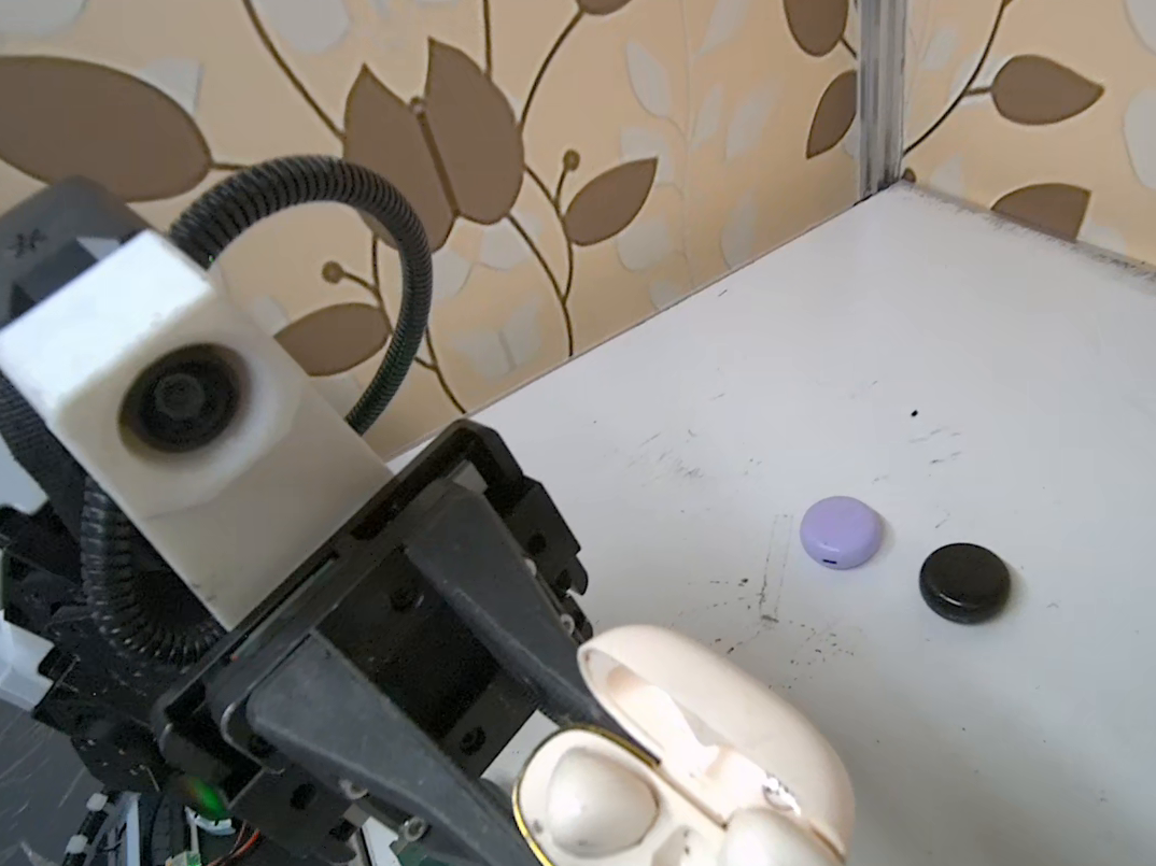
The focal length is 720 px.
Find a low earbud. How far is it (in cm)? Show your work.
Pixel: (593, 798)
Endpoints: (549, 781), (643, 837)
Apparent size = √((643 - 549)² + (837 - 781)²) = 109 px
True size ≈ 1.8 cm
Depth = focal length × true size / apparent size = 720 × 1.8 / 109 = 11.9 cm
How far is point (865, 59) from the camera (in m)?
0.758
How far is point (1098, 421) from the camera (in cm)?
50.2
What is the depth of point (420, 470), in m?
0.188
